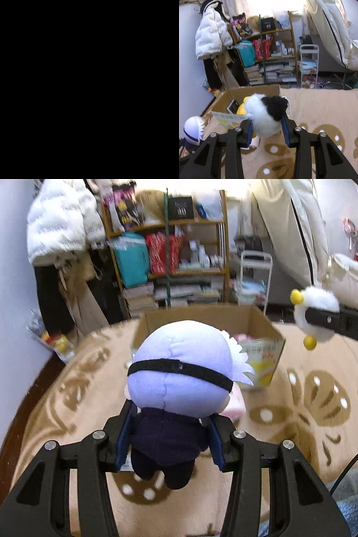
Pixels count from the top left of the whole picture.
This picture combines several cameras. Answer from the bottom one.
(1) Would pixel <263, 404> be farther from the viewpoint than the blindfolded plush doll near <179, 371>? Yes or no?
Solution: yes
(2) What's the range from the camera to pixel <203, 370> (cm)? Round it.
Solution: 8 cm
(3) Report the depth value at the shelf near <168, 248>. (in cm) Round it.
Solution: 78 cm
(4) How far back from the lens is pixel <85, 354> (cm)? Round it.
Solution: 45 cm
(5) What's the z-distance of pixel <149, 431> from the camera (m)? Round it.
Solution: 0.08 m
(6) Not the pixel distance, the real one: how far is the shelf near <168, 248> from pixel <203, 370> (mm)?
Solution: 917 mm
